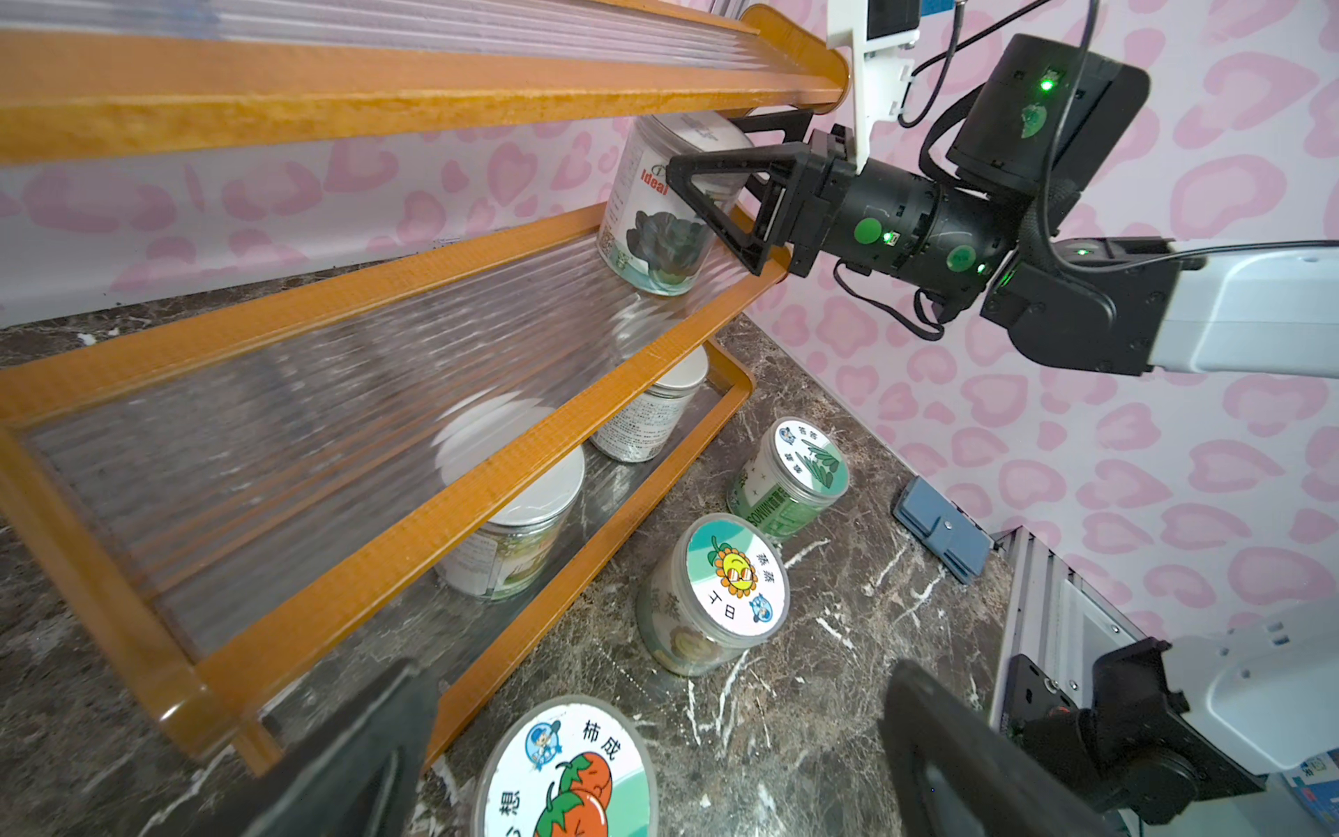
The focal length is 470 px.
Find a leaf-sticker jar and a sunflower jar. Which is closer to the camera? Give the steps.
Leaf-sticker jar: at (792, 480), depth: about 39.8 cm
Sunflower jar: at (713, 600), depth: about 29.9 cm
Depths: 29.9 < 39.8
Answer: sunflower jar
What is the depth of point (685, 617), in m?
0.310
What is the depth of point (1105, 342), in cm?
25.1
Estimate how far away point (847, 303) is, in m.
0.698
